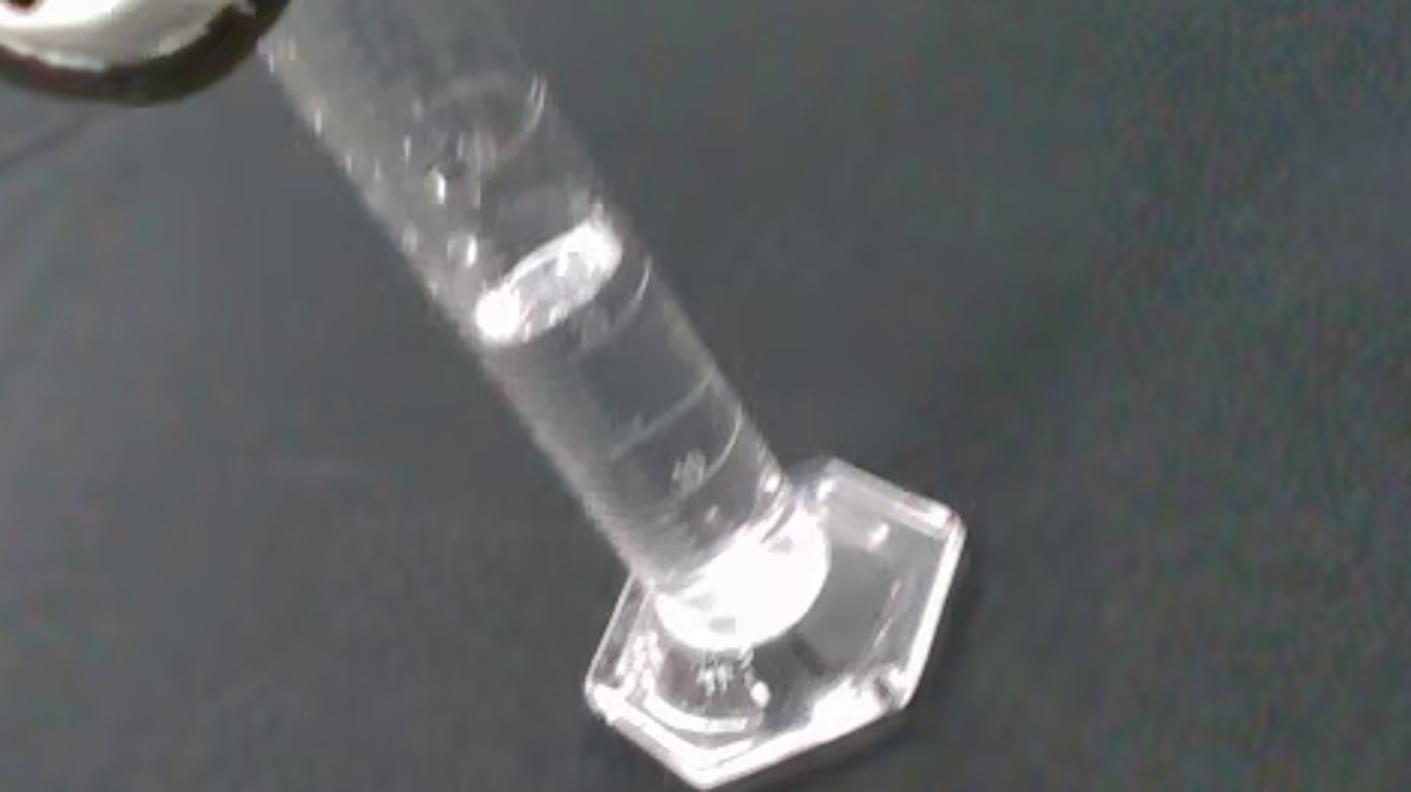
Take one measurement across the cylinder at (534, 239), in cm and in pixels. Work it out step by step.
Real span ≈ 2.4 cm
Edges: (439, 301), (604, 196)
Span in the image = √((604 − 439)² + (301 − 196)²) = 196 px
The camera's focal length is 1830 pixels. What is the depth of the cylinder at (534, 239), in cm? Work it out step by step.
Depth = focal length × real span ÷ span in the image = 1830 × 2.4 ÷ 196 = 22.4 cm
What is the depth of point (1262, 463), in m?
0.257
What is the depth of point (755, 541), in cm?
26.2
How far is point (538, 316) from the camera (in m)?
0.230
